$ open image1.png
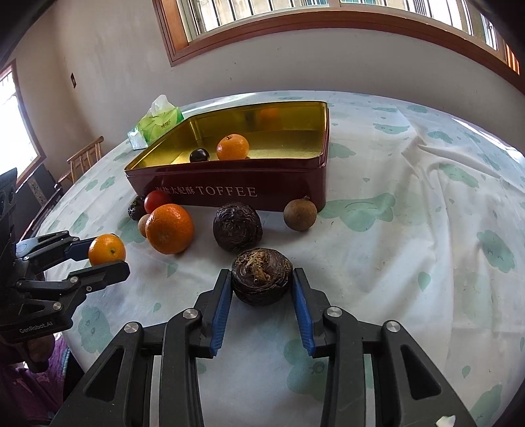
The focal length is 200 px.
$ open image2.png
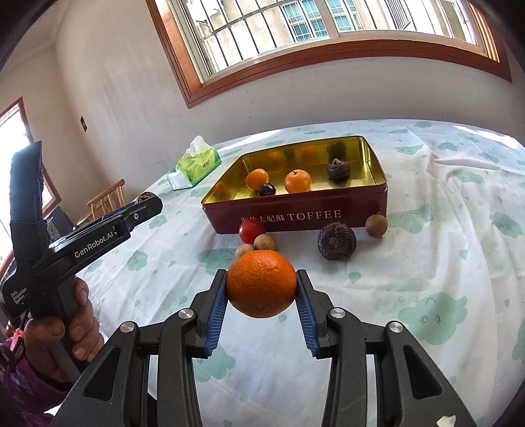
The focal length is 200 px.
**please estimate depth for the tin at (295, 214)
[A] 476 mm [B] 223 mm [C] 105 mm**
[B] 223 mm

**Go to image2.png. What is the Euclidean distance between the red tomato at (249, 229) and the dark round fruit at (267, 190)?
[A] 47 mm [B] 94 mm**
[B] 94 mm

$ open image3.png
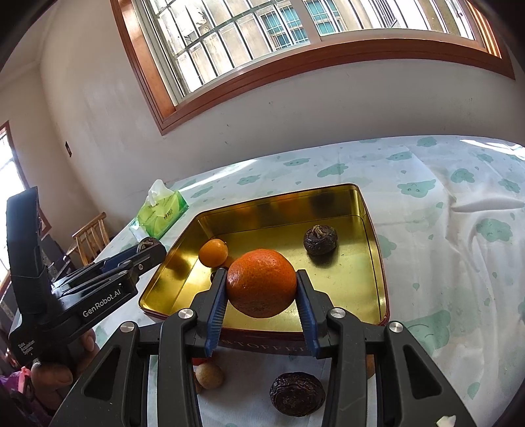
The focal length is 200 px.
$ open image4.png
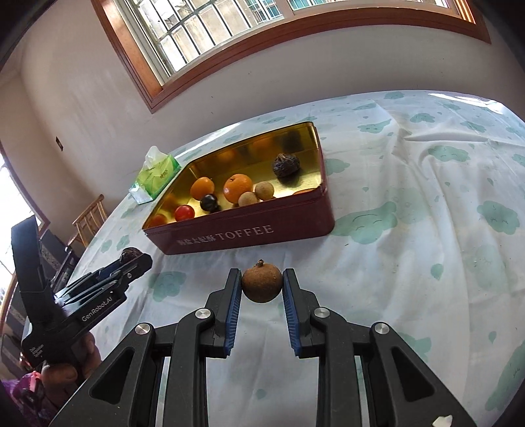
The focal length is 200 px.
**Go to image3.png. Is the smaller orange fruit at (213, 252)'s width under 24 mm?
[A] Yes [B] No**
[B] No

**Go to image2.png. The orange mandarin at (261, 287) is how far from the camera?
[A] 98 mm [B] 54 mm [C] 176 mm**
[A] 98 mm

